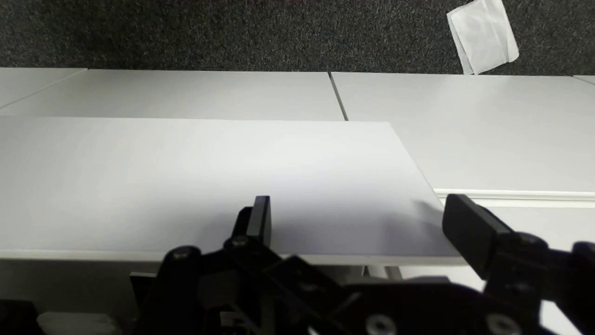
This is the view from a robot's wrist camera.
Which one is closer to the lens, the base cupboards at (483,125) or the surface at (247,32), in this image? Of the base cupboards at (483,125) and the surface at (247,32), the one in front from the camera's view is the base cupboards at (483,125).
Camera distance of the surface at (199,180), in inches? From the lens, the surface at (199,180) is about 8.2 inches away.
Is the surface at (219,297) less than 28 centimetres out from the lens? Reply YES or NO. YES
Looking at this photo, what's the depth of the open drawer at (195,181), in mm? The distance between the lens and the open drawer at (195,181) is 207 millimetres.
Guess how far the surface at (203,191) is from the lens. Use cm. Seen from the camera, the surface at (203,191) lies at a depth of 19.8 centimetres.
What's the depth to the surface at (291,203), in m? The camera is separated from the surface at (291,203) by 0.193 metres.
